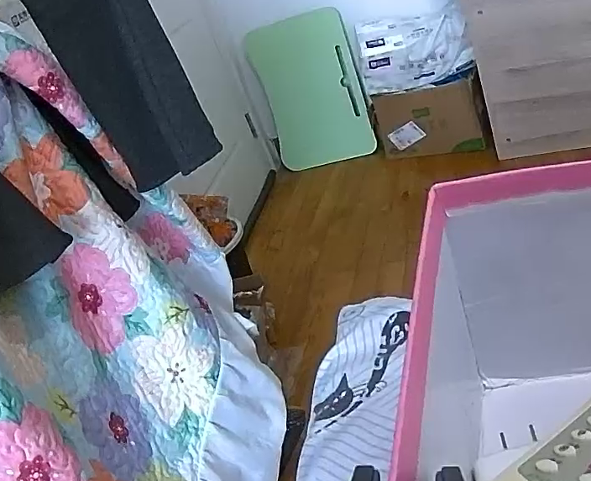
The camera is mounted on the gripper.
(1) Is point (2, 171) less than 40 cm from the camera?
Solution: No.
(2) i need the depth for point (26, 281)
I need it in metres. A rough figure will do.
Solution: About 0.82 m from the camera.
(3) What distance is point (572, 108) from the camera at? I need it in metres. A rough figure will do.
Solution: Roughly 1.80 m.
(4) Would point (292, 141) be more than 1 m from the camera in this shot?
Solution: Yes.
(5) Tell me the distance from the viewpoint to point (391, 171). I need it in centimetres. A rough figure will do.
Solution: I'd estimate 217 cm.
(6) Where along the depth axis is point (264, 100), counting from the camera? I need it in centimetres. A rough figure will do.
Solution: Close to 239 cm.
